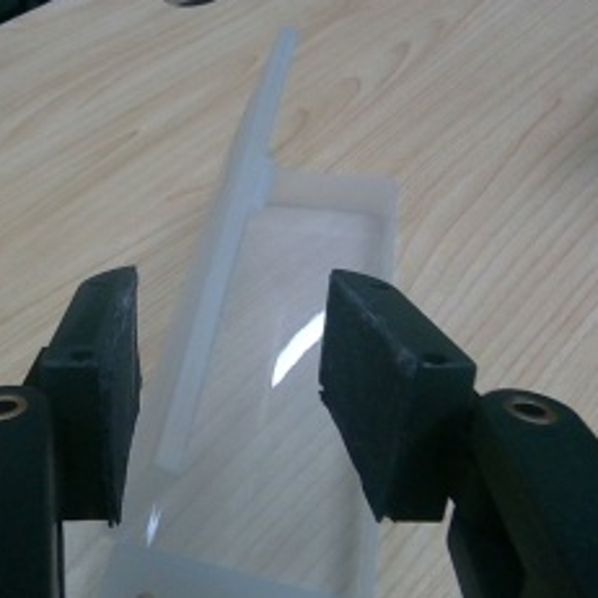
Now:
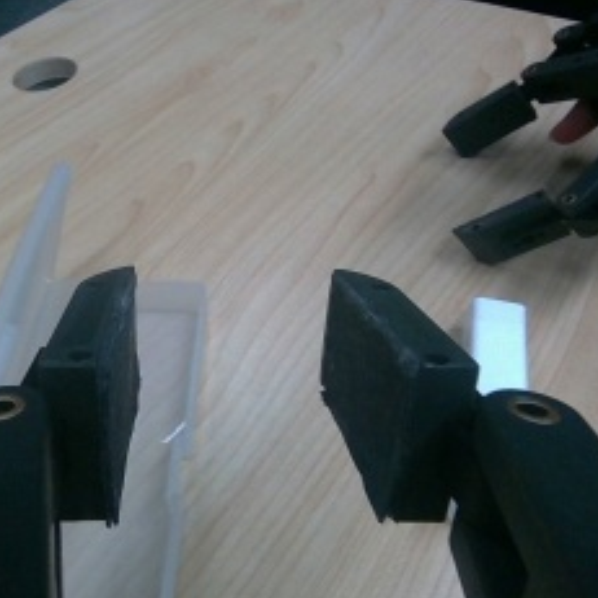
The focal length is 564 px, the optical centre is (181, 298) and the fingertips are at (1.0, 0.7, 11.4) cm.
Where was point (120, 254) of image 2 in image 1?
[287, 158]
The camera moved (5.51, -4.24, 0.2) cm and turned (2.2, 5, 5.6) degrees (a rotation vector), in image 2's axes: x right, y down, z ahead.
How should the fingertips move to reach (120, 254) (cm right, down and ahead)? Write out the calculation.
Match in image 1: (287, 158)
Lens distortion: small
Corrected for the turn = (287, 158) rotated by (-2.2, -5, -5.6) degrees = (223, 175)
Disparity in x = 223 - 120 = 103 px
Pixels from centre = 223 - 181 = 42 px
Depth = (focal length × move right - pixels from centre × move ahead) / disparity = (564 × 5.51 - 42 × 0.2) / 103 = (3107.64 - 8.4) / 103 = 3099.24 / 103 = 30.1 cm
Right of the camera = (x - centre x) × depth / focal length = (120 - 181) × 30.1 / 564 = -3.3 cm
Down from the camera = (y - centre y) × depth / focal length = (254 - 298) × 30.1 / 564 = -2.3 cm
Offset = (right, down, depth) - fingertips = (-3.3, -2.3, 30.1) - (1.0, 0.7, 11.4) = (-4.3, -3.0, 18.7) cm
Between the fingers? no
